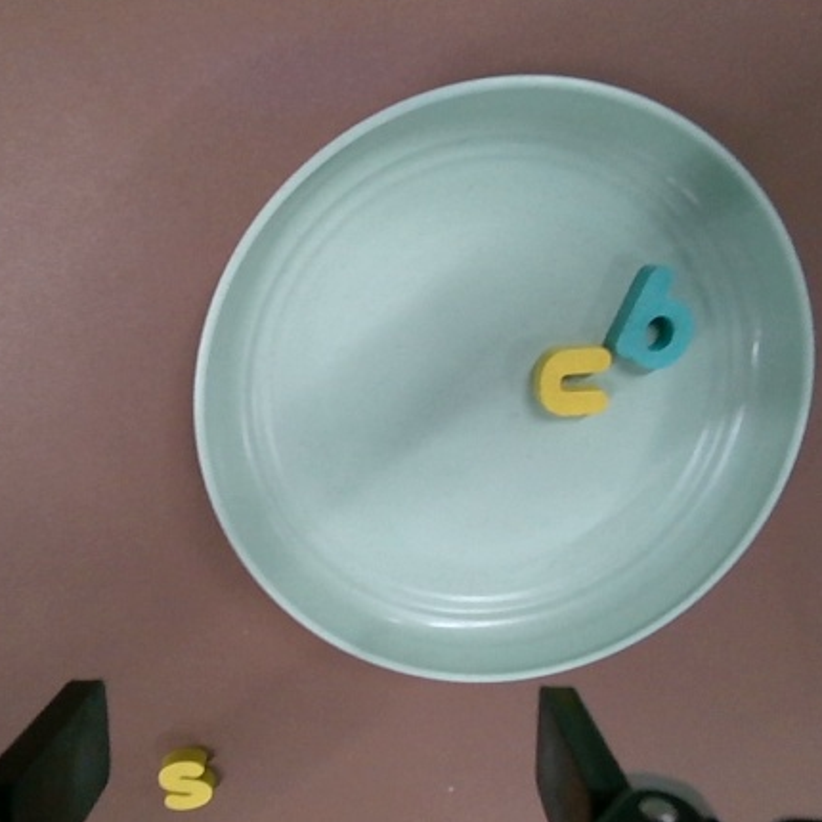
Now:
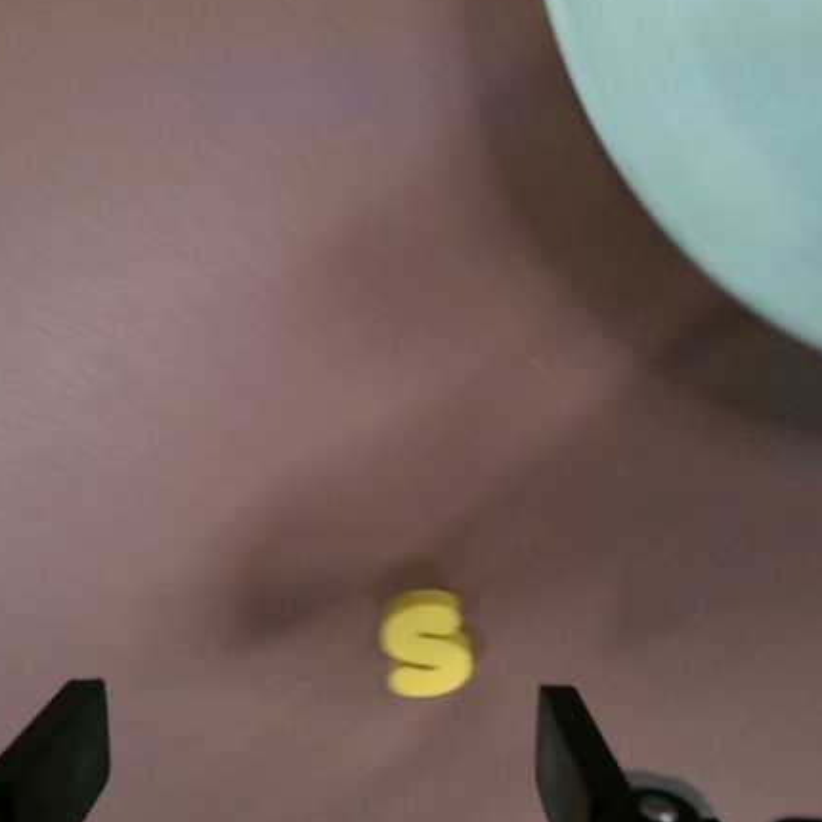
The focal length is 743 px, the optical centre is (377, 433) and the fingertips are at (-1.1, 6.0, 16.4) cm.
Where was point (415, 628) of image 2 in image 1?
[179, 774]
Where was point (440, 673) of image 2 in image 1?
[194, 797]
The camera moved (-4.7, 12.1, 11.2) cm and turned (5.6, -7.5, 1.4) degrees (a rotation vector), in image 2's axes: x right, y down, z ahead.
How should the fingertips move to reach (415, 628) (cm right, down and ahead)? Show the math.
Match in image 1: (179, 774)
Lens distortion: small
With the camera's turn undone = (179, 774) rotated by (-5.6, 7.5, -1.4) degrees = (282, 860)
Disparity in y = 860 - 628 = 232 px
Pixels from centre = 860 - 433 = 427 px
Depth = (focal length · move down - pixels from centre · move ahead) / disparity = (743 · 12.1 - 427 · 11.2) / 232 = (8990.3 - 4782.4) / 232 = 4207.9 / 232 = 18.1 cm
Right of the camera = (x - centre x) · depth / focal length = (415 - 377) · 18.1 / 743 = 0.9 cm
Down from the camera = (y - centre y) · depth / focal length = (628 - 433) · 18.1 / 743 = 4.8 cm
Offset = (right, down, depth) - fingertips = (0.9, 4.8, 18.1) - (-1.1, 6.0, 16.4) = (2.0, -1.2, 1.7) cm
Between the fingers? no
